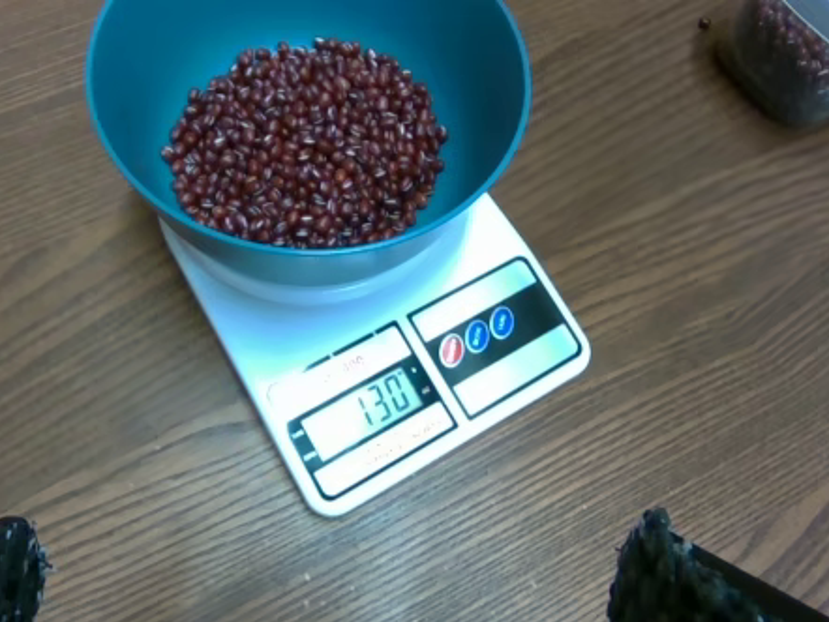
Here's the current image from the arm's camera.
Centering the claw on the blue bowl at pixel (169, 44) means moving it 74 millimetres to the left and 72 millimetres up.
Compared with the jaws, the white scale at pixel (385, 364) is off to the right.
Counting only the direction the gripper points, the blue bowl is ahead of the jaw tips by 225 millimetres.
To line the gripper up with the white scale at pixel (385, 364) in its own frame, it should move 21 millimetres to the right and 58 millimetres down.
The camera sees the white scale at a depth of 273 millimetres.
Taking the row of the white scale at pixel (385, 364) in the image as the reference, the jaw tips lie below it.
